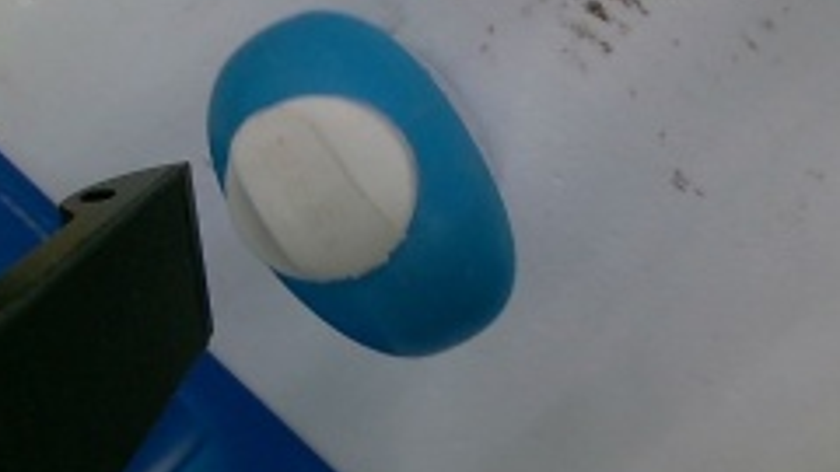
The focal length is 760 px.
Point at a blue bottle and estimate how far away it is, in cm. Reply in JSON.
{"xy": [362, 208], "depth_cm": 12.7}
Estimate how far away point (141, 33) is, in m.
0.314
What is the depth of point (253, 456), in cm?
29.6
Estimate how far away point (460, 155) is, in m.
0.159
